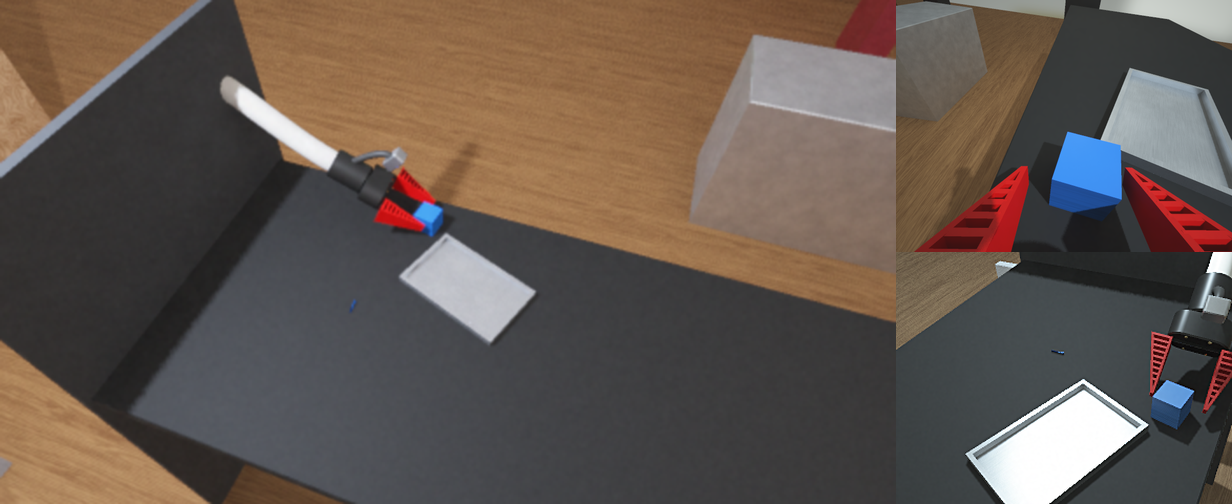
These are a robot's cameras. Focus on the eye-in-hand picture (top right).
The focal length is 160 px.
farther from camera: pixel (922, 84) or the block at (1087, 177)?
pixel (922, 84)
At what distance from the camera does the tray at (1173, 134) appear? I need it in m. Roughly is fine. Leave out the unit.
0.19
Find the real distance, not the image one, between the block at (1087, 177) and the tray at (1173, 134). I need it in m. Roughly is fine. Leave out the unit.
0.16
